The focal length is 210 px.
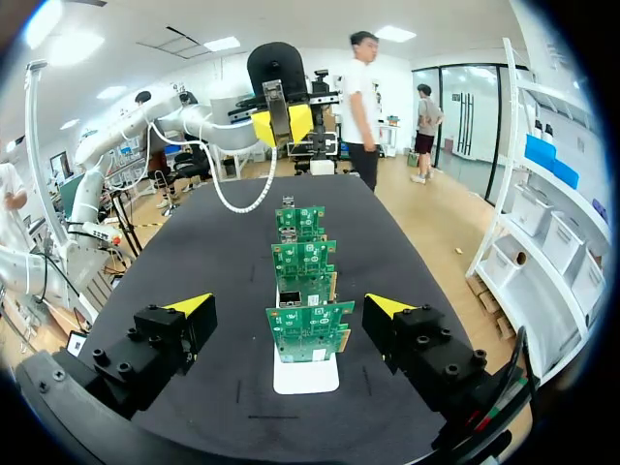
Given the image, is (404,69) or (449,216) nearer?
(449,216)

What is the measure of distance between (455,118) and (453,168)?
98.8cm

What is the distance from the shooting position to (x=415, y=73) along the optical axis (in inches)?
121.15

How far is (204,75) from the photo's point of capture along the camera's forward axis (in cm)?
304.8

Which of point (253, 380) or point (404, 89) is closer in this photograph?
point (253, 380)

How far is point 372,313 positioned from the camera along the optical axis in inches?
3.71

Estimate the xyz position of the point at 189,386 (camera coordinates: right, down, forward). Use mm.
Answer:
(-143, 212, 179)

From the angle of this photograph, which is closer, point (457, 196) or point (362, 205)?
point (362, 205)

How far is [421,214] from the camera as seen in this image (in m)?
1.94

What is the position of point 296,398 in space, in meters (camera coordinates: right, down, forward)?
(0.000, 0.206, 0.179)

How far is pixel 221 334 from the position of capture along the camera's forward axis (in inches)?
10.16

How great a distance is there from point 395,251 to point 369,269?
0.09 meters

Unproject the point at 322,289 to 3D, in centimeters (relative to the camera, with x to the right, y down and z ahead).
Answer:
(3.0, 7.8, 24.2)

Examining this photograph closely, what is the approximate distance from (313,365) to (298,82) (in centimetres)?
35.0

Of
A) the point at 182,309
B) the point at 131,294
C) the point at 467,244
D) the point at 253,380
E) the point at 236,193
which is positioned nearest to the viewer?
the point at 182,309

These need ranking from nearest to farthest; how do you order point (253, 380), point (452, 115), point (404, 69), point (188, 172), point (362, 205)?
point (253, 380) < point (362, 205) < point (188, 172) < point (452, 115) < point (404, 69)

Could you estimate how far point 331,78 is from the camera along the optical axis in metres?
3.26

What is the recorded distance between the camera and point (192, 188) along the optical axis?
9.608ft

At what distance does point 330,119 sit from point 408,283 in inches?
116.52

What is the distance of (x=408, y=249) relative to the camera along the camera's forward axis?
0.40 m

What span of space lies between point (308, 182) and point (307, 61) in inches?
150.80

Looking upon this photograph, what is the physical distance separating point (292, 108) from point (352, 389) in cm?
31.2

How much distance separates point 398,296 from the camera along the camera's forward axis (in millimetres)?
300
